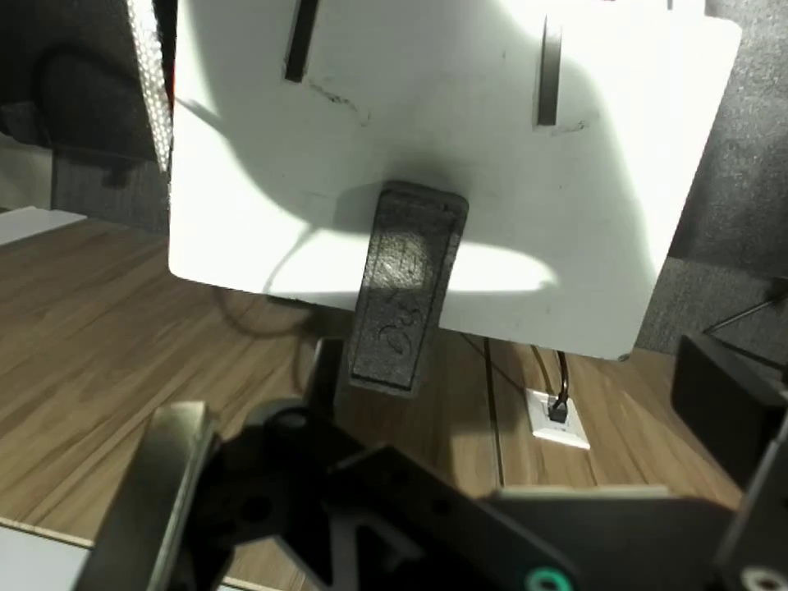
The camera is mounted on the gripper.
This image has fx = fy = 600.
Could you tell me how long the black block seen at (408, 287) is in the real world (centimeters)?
12.6
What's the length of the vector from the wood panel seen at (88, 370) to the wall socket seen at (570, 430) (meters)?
0.683
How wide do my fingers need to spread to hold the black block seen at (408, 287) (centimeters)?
5.0
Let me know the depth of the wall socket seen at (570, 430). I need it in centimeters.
92.0
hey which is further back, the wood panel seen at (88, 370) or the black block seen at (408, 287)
wood panel
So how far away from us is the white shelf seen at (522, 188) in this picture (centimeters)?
35.5
